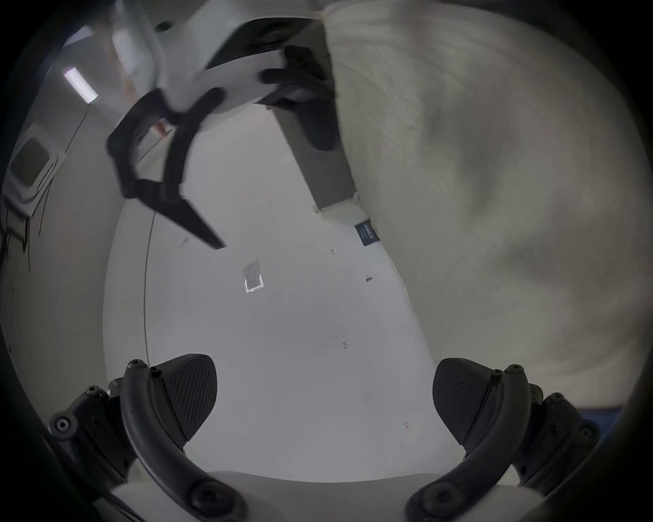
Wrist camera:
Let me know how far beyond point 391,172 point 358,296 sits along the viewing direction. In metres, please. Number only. 0.58
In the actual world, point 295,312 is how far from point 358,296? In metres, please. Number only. 0.43
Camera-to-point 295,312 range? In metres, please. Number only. 1.24
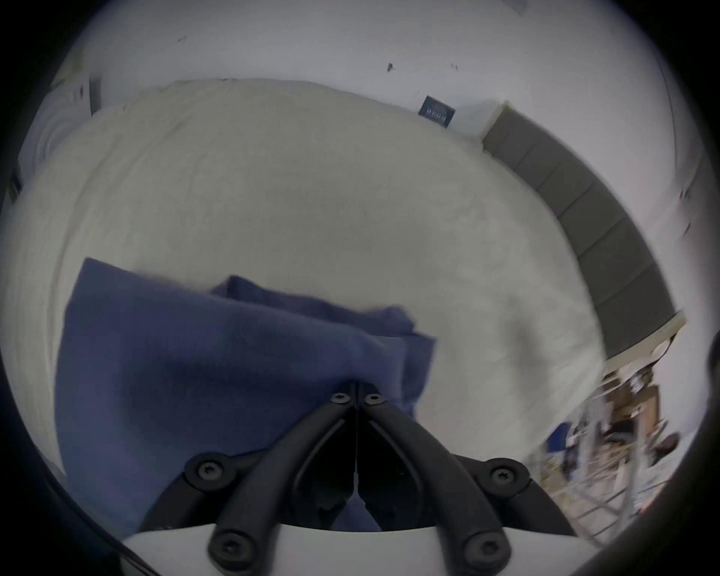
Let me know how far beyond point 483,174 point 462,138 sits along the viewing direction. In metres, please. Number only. 0.28
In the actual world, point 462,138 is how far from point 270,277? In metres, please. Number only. 1.07
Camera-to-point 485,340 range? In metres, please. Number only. 0.19
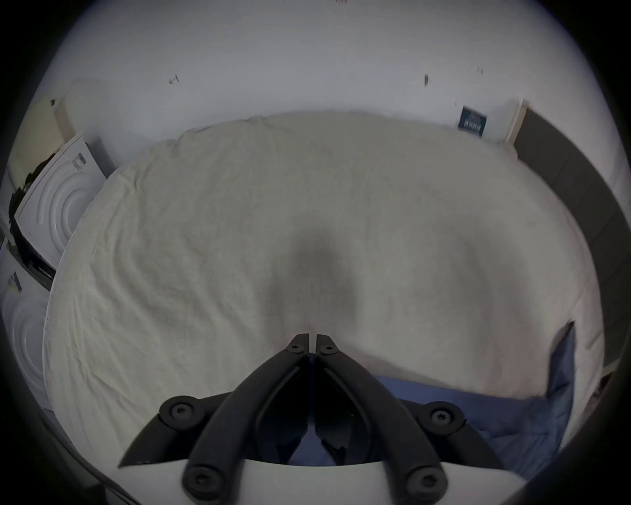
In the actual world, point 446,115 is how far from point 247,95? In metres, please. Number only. 0.83
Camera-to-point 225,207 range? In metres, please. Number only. 0.26
